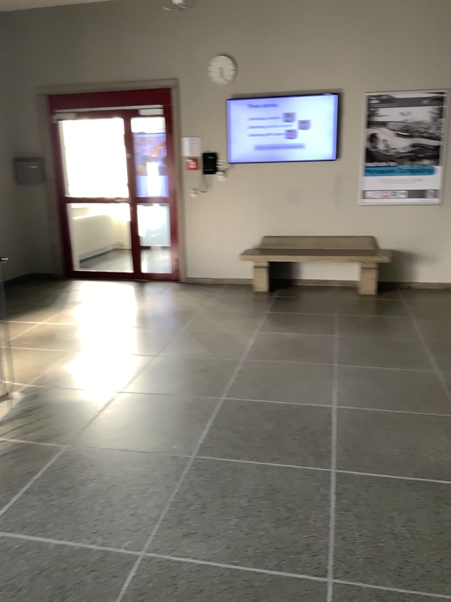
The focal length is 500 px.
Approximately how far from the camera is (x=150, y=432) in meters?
2.77

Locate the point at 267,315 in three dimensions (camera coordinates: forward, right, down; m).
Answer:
(4.95, 0.41, 0.16)

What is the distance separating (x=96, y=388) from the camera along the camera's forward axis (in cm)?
336

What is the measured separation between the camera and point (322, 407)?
3.01m

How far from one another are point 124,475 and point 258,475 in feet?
2.08

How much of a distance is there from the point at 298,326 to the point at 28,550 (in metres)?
3.06

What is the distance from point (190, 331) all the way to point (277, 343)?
84 cm

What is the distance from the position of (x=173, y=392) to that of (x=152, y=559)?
1.45 metres

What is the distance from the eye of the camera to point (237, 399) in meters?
3.13

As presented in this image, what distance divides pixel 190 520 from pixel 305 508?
0.48m

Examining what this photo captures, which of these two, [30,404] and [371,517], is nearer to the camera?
[371,517]

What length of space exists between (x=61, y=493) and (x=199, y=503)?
63 centimetres

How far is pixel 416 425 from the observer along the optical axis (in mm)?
2764

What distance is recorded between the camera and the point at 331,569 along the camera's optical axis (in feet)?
5.86

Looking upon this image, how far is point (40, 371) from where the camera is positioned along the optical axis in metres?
3.67

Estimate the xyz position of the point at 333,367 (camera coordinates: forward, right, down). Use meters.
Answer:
(3.62, 0.77, 0.49)

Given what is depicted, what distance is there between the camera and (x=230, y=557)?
73.0 inches

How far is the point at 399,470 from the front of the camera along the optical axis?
92.7 inches

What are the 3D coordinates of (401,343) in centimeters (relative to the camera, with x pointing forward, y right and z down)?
(406, 141, 36)
